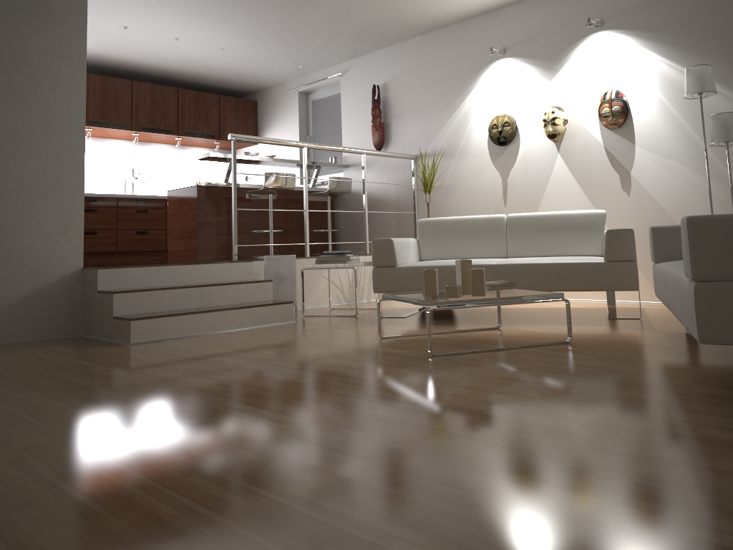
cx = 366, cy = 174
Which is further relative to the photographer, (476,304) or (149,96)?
(149,96)

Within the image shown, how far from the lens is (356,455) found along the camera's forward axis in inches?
61.6

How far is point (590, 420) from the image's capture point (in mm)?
1802

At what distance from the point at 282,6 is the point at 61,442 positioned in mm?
4752

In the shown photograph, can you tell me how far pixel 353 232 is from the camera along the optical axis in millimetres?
7451

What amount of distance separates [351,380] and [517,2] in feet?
15.0

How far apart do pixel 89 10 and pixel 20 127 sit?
7.12 feet

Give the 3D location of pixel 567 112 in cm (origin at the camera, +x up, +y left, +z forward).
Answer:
(55, -178, 557)

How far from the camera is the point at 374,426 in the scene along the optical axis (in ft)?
5.96

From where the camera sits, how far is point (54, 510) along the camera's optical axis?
1290mm

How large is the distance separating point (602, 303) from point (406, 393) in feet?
11.1

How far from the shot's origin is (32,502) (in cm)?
134

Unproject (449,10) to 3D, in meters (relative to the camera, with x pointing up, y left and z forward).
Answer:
(1.61, -0.82, 6.16)

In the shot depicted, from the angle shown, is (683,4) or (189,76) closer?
(683,4)

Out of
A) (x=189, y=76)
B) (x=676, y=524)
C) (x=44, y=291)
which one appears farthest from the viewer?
(x=189, y=76)

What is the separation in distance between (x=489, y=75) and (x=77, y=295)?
413 cm

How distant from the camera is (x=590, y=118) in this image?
17.8ft

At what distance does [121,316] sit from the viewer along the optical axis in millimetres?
3855

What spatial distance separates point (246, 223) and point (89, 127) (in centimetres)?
234

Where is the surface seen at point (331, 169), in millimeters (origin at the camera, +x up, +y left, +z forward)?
(65, 433, 7667)

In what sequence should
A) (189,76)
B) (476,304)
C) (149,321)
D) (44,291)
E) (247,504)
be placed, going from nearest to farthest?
(247,504) → (476,304) → (149,321) → (44,291) → (189,76)

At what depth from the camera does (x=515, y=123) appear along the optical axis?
592cm

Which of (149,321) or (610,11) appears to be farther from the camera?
(610,11)
